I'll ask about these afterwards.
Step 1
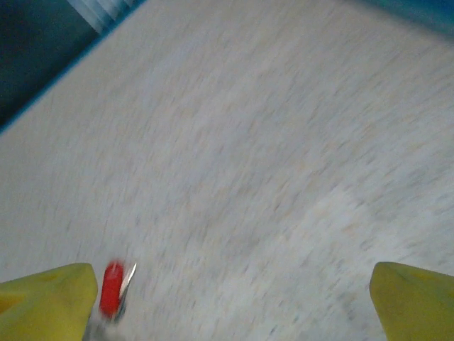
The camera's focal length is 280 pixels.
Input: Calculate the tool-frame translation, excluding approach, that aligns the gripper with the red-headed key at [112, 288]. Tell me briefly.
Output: About 0.110 m to the left and 0.138 m down.
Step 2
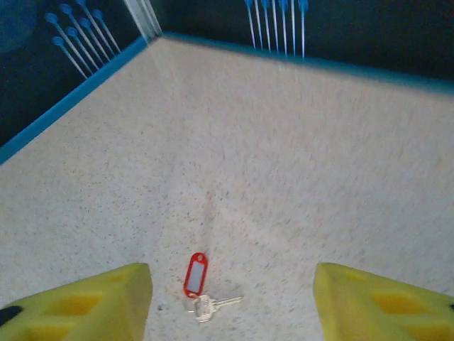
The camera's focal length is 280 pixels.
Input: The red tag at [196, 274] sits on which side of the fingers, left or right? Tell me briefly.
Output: Left.
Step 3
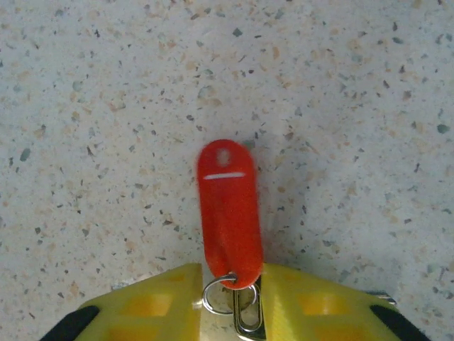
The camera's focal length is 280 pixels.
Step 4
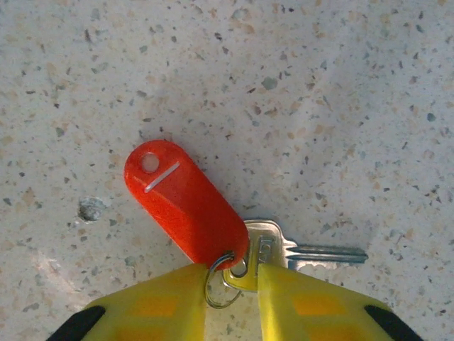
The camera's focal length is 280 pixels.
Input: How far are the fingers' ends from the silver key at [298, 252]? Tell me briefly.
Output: It's 0.025 m.
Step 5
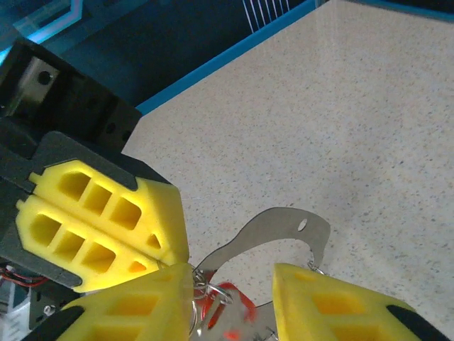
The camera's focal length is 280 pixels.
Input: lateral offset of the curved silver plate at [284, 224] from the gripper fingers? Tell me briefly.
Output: 0.027 m to the right.
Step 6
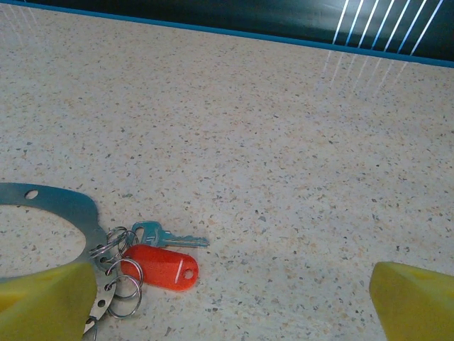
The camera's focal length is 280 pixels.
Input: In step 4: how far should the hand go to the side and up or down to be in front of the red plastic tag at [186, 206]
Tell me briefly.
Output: Translate 0.014 m to the left and 0.025 m up.
